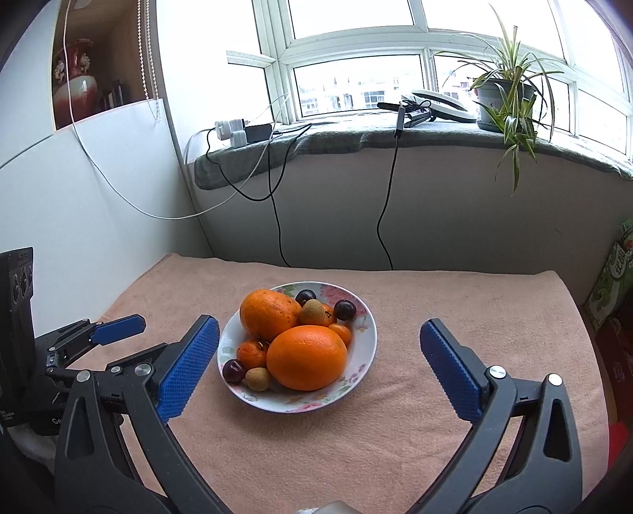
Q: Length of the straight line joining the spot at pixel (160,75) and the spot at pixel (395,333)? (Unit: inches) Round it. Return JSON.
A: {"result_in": 29}
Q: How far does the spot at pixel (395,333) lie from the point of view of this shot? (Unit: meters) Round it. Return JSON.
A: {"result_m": 0.26}
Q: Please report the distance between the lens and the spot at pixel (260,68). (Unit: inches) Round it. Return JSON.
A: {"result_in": 36}
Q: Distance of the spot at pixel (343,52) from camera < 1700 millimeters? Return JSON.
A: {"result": true}
